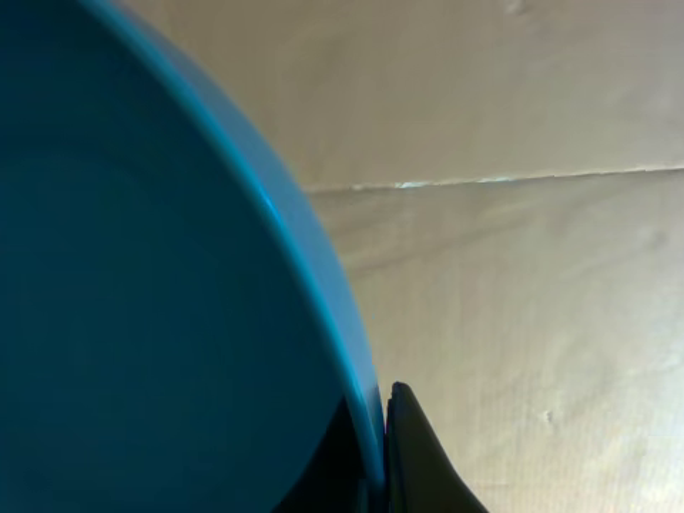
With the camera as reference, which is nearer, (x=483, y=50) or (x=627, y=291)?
(x=483, y=50)

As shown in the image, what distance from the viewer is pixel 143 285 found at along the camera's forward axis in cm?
13.2

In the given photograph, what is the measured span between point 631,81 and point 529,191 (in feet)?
0.282

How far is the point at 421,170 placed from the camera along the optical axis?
299 millimetres

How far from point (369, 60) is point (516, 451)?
1.124 ft

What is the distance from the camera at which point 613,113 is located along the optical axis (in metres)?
0.273

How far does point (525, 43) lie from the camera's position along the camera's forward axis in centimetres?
26.1

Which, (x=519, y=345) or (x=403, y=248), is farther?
(x=519, y=345)

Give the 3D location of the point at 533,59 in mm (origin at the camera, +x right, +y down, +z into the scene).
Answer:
(113, -116, 264)

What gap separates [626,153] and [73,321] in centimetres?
30.9

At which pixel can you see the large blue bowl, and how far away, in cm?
[101,287], 13.6 cm

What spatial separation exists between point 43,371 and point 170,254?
0.212 ft

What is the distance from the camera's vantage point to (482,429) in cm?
39.1

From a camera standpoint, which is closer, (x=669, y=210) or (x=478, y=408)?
(x=669, y=210)

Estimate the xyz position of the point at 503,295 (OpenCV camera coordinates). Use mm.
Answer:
(119, 29, 333)

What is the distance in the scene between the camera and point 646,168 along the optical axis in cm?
28.5

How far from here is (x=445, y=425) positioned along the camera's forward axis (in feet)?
1.285

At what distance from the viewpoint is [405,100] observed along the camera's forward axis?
0.920 feet
